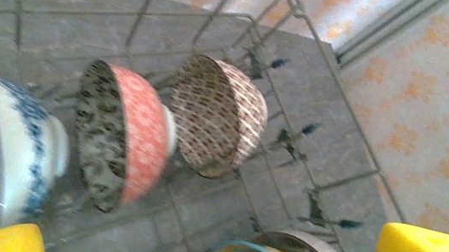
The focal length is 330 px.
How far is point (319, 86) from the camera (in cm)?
58.3
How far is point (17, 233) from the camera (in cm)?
8.3
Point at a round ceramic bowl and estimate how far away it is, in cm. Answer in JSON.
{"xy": [7, 147], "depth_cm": 18.6}
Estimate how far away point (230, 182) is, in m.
0.413
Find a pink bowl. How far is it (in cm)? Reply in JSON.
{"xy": [113, 104], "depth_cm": 30.2}
